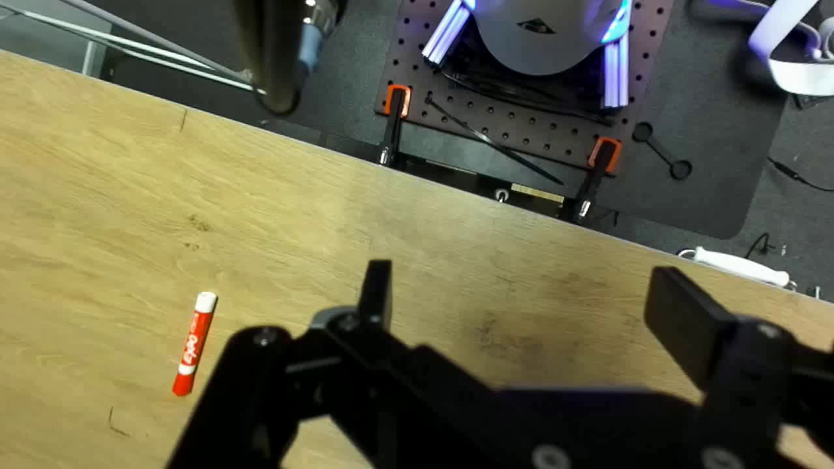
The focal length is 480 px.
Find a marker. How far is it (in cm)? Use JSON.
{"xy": [206, 298], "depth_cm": 53.0}
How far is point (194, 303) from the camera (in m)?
0.535
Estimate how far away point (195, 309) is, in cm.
53.3
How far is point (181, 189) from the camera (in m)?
0.523
